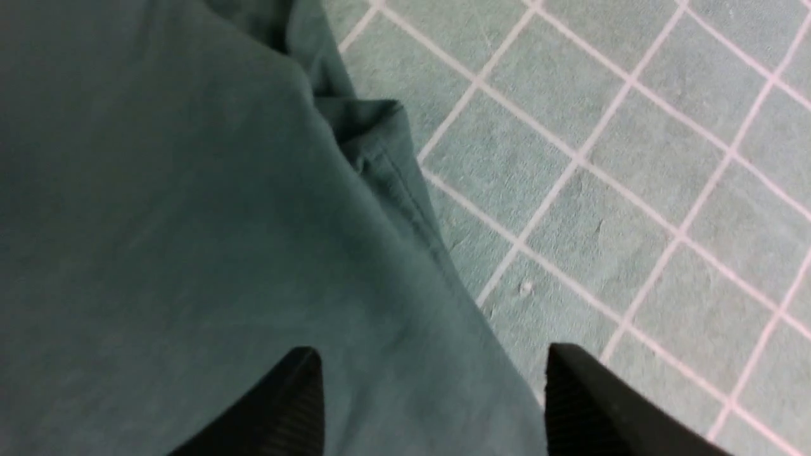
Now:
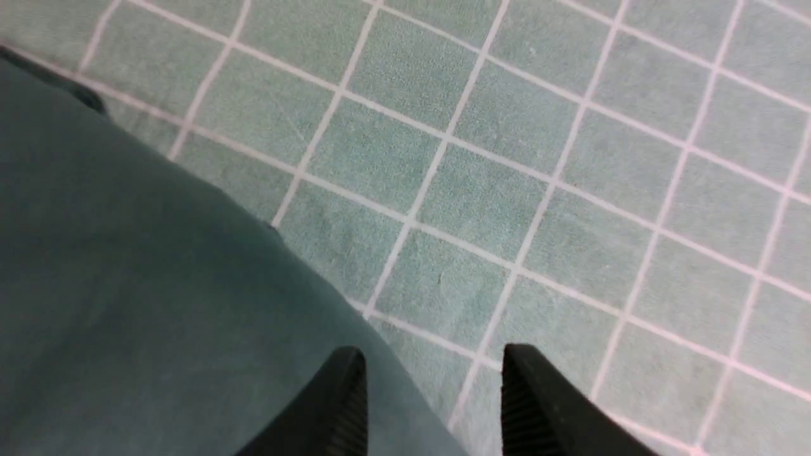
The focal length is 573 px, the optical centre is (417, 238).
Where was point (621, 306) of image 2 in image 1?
[777, 301]
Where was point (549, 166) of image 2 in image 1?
[727, 136]
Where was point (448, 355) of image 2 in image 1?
[593, 309]
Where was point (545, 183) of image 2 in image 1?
[722, 152]
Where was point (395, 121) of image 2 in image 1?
[581, 52]
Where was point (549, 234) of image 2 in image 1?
[718, 206]
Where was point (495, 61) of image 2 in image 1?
[693, 15]
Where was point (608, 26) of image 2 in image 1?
[807, 9]
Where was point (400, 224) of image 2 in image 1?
[568, 159]
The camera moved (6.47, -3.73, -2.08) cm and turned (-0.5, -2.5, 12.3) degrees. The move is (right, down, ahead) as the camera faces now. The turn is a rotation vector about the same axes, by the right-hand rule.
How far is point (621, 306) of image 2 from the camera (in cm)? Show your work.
Same point in image 1: (777, 301)
Lens distortion: small
With the camera's turn undone = (777, 301) rotated by (0.5, 2.5, -12.3) degrees = (817, 215)
Parallax in x = 817 - 621 = 196 px
Pixels from centre = 817 - 417 = 400 px
Depth = (focal length × move right - pixels from centre × move ahead) / parallax = (573 × 6.47 - 400 × (-2.08)) / 196 = (3707.31 - (-832)) / 196 = 4539.31 / 196 = 23.2 cm
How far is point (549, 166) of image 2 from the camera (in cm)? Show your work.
Same point in image 1: (727, 136)
Lens distortion: small
With the camera's turn undone = (727, 136) rotated by (0.5, 2.5, -12.3) degrees = (730, 60)
Parallax in x = 730 - 549 = 181 px
Pixels from centre = 730 - 417 = 313 px
Depth = (focal length × move right - pixels from centre × move ahead) / parallax = (573 × 6.47 - 313 × (-2.08)) / 181 = (3707.31 - (-651.04)) / 181 = 4358.35 / 181 = 24.1 cm
